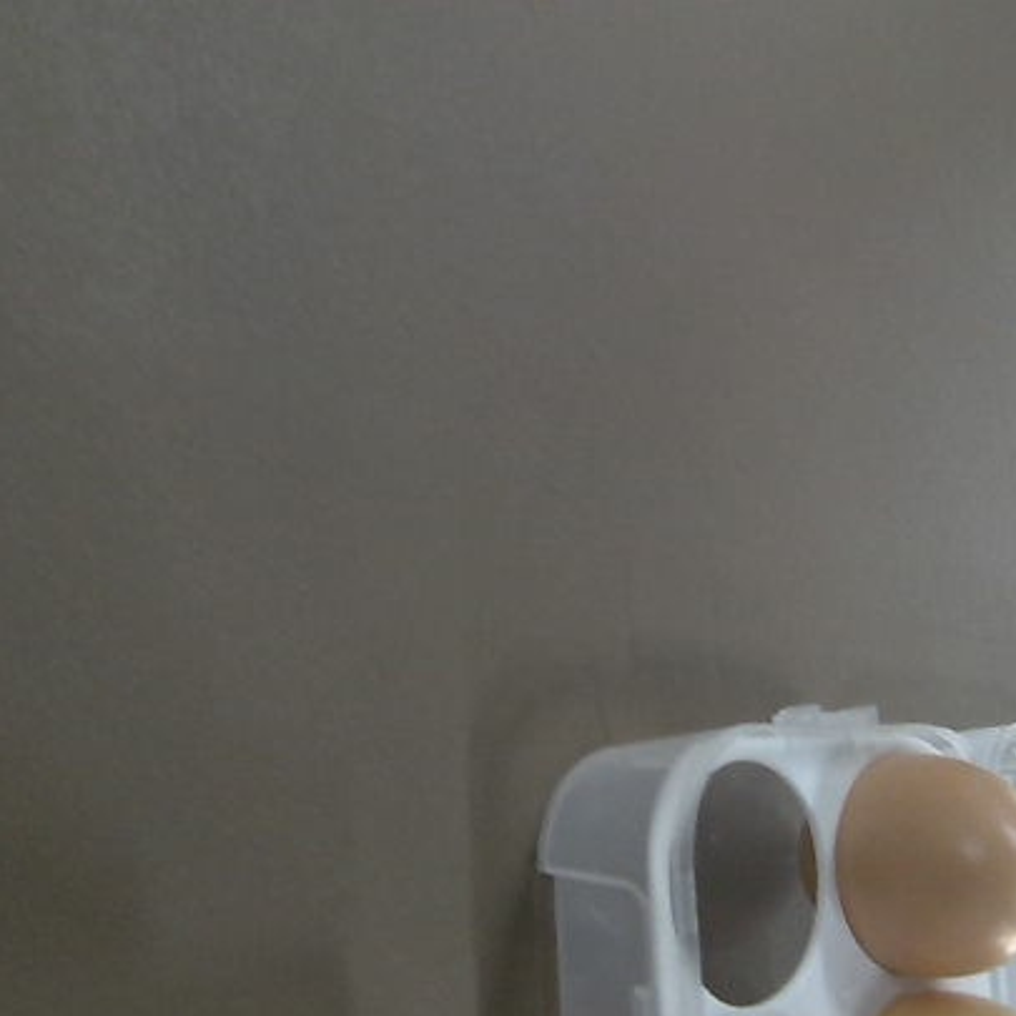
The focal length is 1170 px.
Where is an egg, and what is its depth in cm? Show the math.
Position in the image: (947, 856)
Opposite edges: (948, 758), (948, 974)
Size in pixels = 974 - 758 = 216 px
Actual size ≈ 4.0 cm
Distance from the camera = focal length · actual size / size in pixels = 1170 · 4.0 / 216 = 21.7 cm
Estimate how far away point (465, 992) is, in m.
0.20
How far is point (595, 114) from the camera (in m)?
0.25
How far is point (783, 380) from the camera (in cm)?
28.7
